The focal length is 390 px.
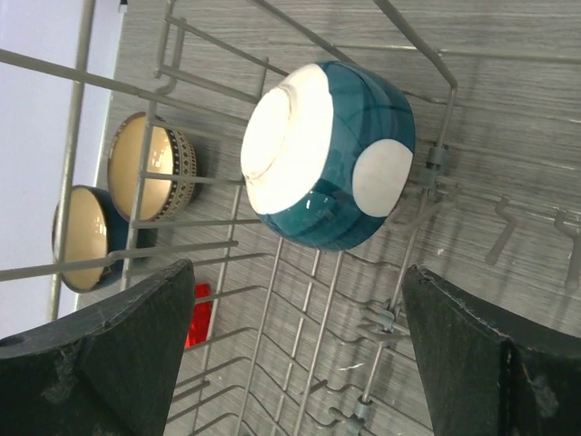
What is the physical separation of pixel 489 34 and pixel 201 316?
13.95 inches

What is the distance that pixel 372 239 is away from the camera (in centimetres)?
31.4

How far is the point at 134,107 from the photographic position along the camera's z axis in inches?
19.72

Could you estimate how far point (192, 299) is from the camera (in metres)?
0.146

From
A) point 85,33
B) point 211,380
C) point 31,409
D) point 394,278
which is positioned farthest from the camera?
point 211,380

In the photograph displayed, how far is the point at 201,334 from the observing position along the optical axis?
41.0 centimetres

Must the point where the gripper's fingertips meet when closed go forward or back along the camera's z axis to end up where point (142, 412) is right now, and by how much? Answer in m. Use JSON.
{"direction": "back", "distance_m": 0.048}

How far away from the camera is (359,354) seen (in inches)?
12.60

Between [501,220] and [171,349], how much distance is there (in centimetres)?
22.9

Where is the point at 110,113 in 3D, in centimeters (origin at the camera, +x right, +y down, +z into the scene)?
(-24.1, -13.9, 53.5)

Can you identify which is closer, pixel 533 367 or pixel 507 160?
pixel 533 367

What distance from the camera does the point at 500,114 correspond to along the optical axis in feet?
0.851

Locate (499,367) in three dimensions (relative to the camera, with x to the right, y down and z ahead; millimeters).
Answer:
(41, 29, 74)

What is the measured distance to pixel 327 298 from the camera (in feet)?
1.099

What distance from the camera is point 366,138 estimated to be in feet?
0.645

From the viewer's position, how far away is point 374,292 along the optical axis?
0.313 metres

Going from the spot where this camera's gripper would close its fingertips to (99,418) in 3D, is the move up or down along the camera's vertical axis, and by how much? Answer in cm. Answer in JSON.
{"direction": "down", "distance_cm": 2.1}

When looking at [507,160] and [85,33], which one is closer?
[85,33]

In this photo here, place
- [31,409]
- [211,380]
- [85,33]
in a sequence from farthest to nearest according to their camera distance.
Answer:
[211,380] → [85,33] → [31,409]

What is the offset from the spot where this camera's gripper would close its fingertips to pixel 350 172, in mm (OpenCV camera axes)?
(28, -43, 48)

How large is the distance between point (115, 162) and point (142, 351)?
1.217 feet

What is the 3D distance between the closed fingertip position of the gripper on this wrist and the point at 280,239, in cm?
21.9

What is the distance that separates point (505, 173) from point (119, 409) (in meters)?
0.260

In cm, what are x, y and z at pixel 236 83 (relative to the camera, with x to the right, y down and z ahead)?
(-5.4, -13.6, 40.1)

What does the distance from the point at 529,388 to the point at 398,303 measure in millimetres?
244

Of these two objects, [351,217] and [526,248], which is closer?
[351,217]

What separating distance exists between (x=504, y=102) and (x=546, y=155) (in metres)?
0.046
